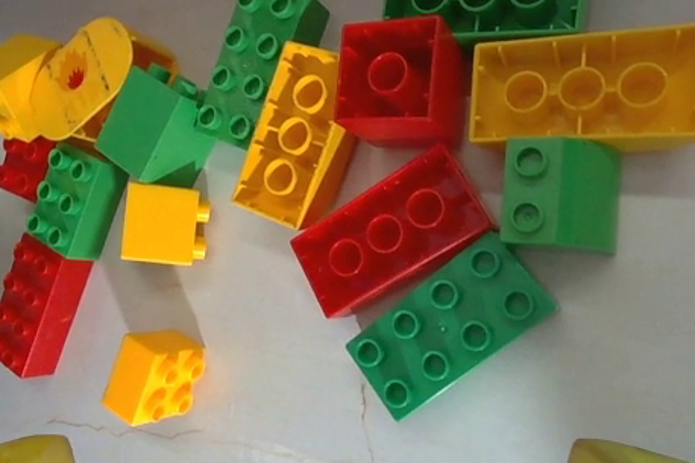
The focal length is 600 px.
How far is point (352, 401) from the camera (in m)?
0.23
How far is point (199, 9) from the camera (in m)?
0.27
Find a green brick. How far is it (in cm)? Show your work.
Location: (483, 299)
Endpoints: (371, 384), (525, 268)
Size in pixels = √((525 − 371)² + (384 − 268)²) = 193 px
Real size ≈ 6.3 cm
Distance = focal length × real size / size in pixels = 600 × 6.3 / 193 = 19.6 cm
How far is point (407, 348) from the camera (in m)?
0.20
